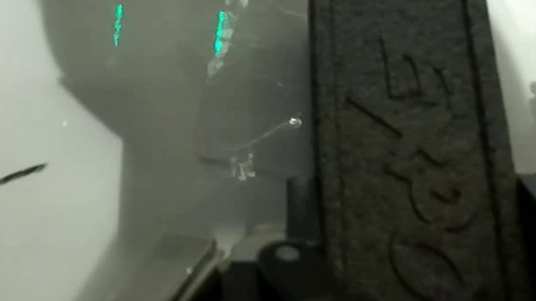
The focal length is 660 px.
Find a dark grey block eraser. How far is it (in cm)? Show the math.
Position in the image: (412, 150)
Edges: (316, 178), (510, 146)
Apparent size = sqrt((510 - 316)**2 + (178 - 146)**2) = 197 px
Physical size ~ 4.9 cm
Distance = focal length * physical size / apparent size = 660 * 4.9 / 197 = 16.4 cm
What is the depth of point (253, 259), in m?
0.13
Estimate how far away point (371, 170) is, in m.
0.16
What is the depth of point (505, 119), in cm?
16.5
